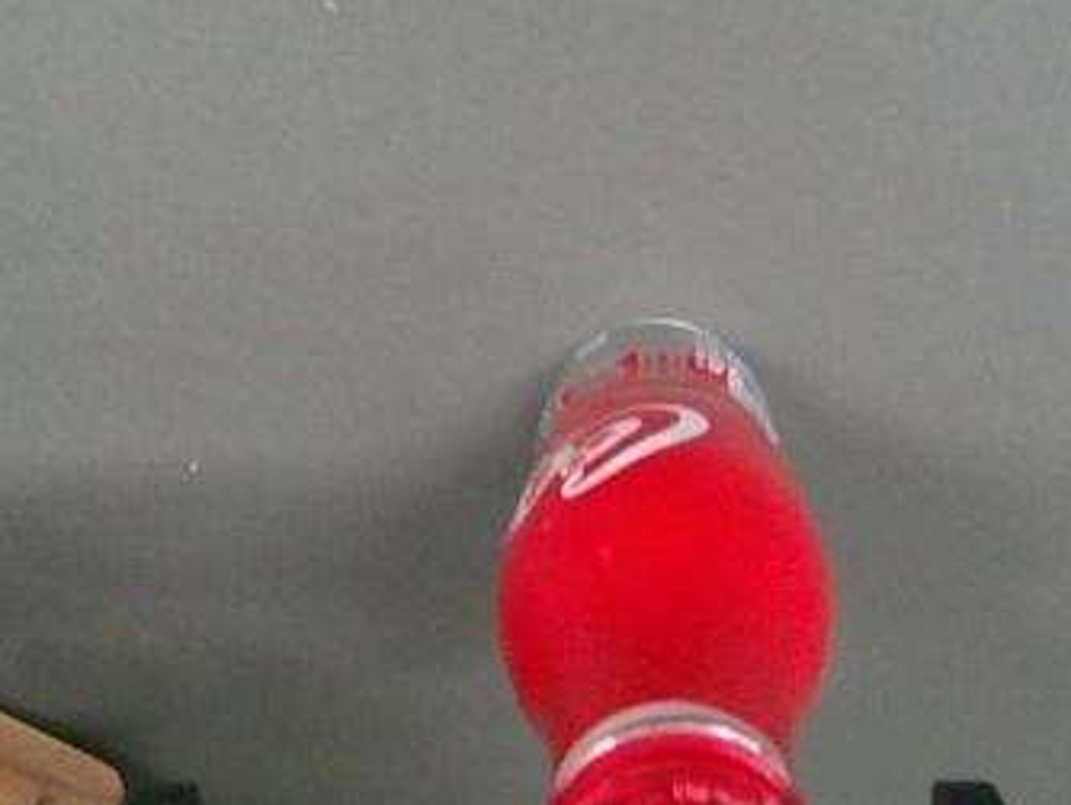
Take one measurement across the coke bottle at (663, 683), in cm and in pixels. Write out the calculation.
Actual size ≈ 3.9 cm
Edge pixels: (514, 683), (816, 683)
Size in the image = 816 − 514 = 302 px
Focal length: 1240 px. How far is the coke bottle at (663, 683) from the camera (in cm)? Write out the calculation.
Depth = focal length × actual size / size in the image = 1240 × 3.9 / 302 = 16.0 cm
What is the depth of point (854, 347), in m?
0.292
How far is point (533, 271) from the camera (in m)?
0.286
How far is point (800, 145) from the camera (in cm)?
28.1
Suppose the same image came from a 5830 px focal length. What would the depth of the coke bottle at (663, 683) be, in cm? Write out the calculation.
Depth = focal length × actual size / size in the image = 5830 × 3.9 / 302 = 75.3 cm
